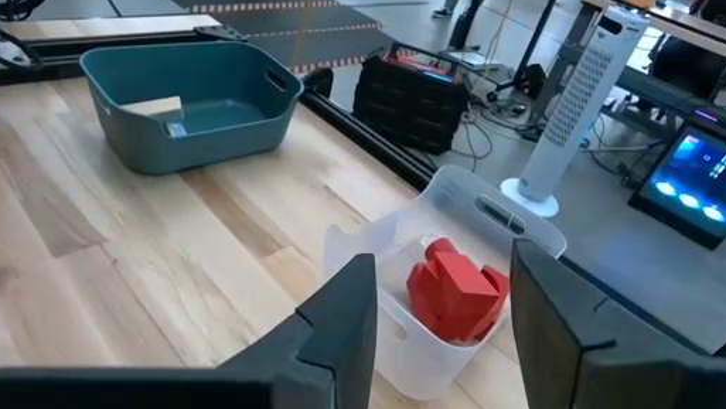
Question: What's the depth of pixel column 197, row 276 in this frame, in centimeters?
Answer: 38.7 cm

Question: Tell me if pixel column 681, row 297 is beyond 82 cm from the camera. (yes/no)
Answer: yes

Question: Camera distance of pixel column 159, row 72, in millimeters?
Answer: 548 mm

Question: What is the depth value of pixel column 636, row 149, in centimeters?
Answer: 286.6 cm

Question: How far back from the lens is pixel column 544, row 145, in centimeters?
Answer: 205.2 cm

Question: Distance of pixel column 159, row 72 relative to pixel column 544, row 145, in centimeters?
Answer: 184.6 cm

